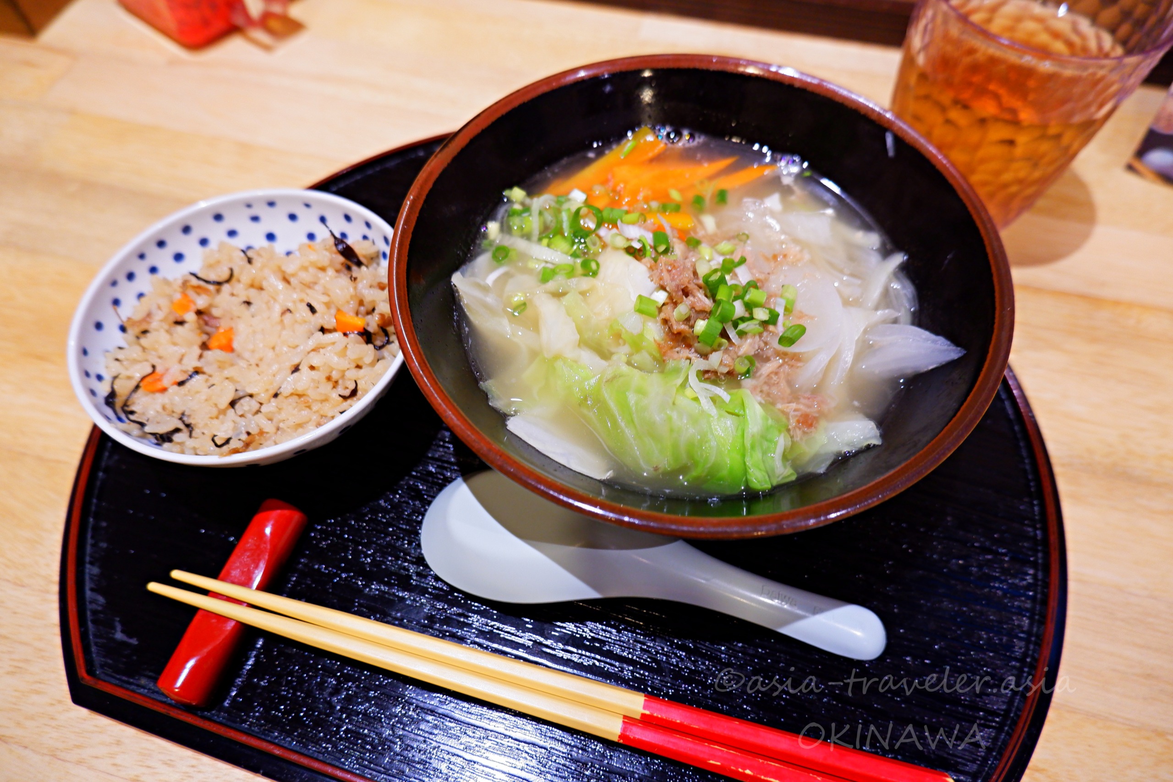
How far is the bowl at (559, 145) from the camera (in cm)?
24.9
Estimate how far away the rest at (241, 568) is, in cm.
23.1
